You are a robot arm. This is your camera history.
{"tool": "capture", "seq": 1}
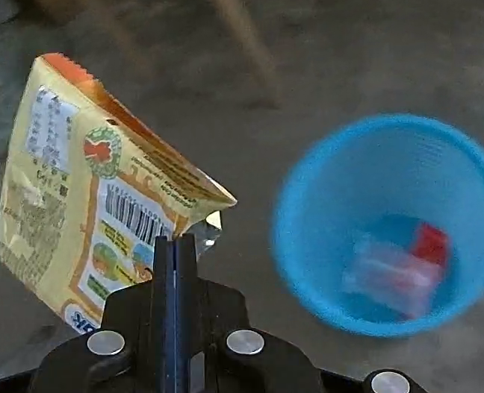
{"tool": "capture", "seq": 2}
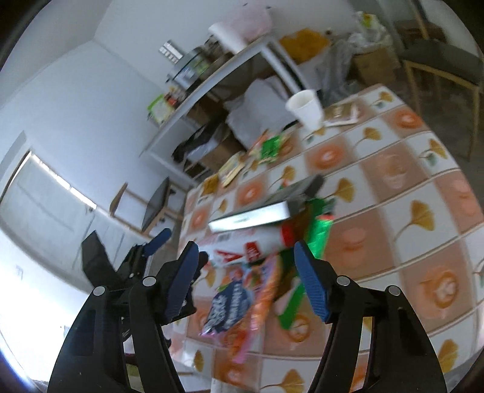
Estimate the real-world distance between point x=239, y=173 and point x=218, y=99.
The actual distance between point x=239, y=173 and point x=218, y=99 is close to 1.787 meters.
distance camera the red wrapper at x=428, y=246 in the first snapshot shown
The depth of the red wrapper at x=428, y=246 in the first snapshot shown is 0.548 meters.
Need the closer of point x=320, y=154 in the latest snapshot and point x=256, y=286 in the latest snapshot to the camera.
When point x=320, y=154 in the latest snapshot and point x=256, y=286 in the latest snapshot are compared by distance to the camera, the closer is point x=256, y=286 in the latest snapshot.
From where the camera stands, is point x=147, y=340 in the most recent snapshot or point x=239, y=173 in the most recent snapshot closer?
In the comparison between point x=147, y=340 in the most recent snapshot and point x=239, y=173 in the most recent snapshot, the closer to the camera is point x=147, y=340 in the most recent snapshot.
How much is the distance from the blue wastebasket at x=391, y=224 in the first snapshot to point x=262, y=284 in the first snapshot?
Going straight from the blue wastebasket at x=391, y=224 in the first snapshot to point x=262, y=284 in the first snapshot covers 0.215 meters.
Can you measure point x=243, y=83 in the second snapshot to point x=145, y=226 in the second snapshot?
A string stretched from point x=243, y=83 in the second snapshot to point x=145, y=226 in the second snapshot would measure 1.509 meters.
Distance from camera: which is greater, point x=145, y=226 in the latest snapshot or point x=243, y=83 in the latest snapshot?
Checking point x=145, y=226 in the latest snapshot against point x=243, y=83 in the latest snapshot, the farther from the camera turns out to be point x=243, y=83 in the latest snapshot.
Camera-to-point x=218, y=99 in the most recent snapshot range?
The estimated depth of point x=218, y=99 in the most recent snapshot from the camera is 1.915 meters.
